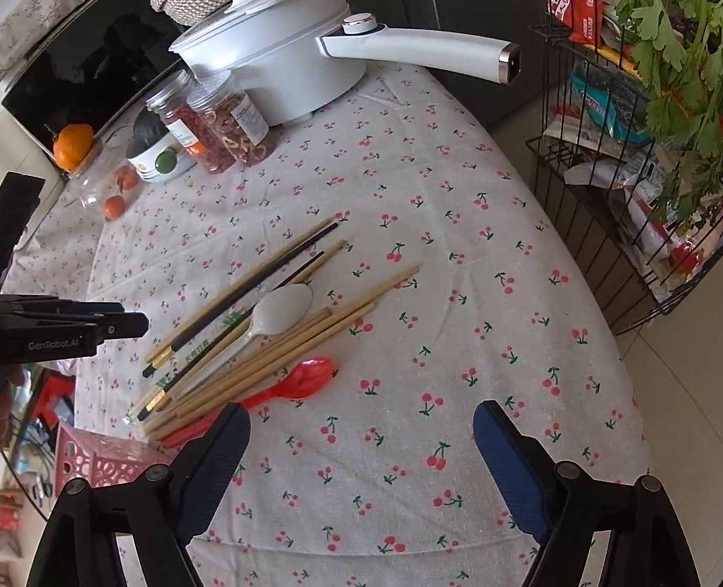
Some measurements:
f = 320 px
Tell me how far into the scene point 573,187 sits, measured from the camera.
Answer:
13.3 in
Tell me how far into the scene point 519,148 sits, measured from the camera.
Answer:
24.9 in
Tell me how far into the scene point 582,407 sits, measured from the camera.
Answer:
6.3 in
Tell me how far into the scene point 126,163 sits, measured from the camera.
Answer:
16.1 in
